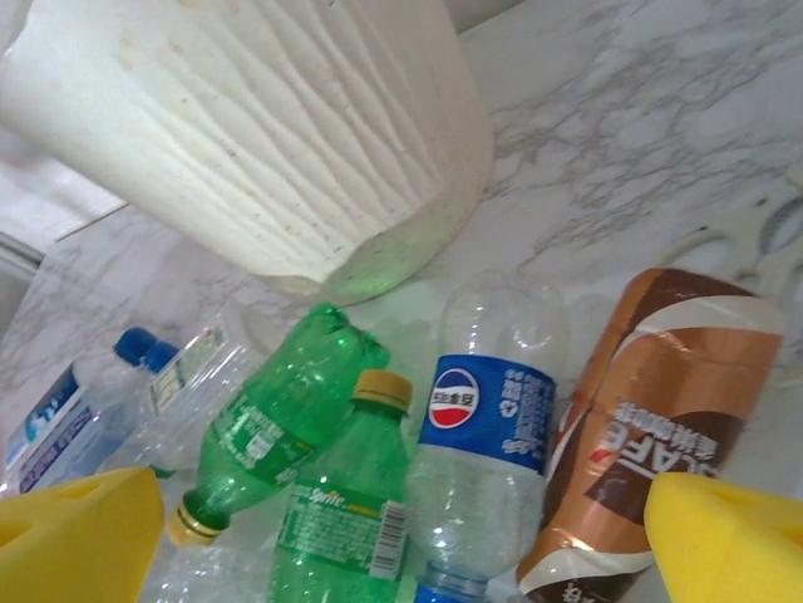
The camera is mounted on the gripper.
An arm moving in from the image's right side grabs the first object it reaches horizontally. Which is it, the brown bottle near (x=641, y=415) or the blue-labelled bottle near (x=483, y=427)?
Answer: the brown bottle
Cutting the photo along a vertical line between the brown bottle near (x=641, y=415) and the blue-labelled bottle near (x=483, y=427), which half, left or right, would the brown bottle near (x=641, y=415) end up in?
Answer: right
